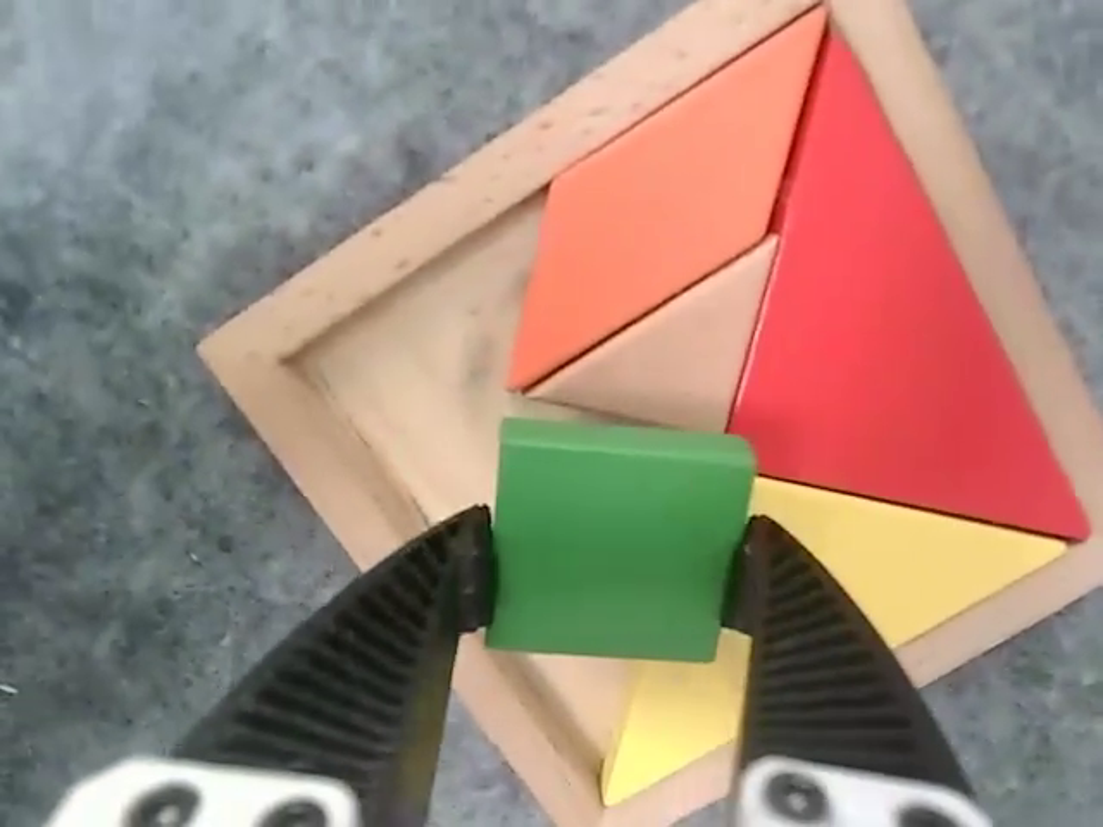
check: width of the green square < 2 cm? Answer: No
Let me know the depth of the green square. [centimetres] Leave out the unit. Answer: 11.7
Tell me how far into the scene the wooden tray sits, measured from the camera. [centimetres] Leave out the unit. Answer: 12.4
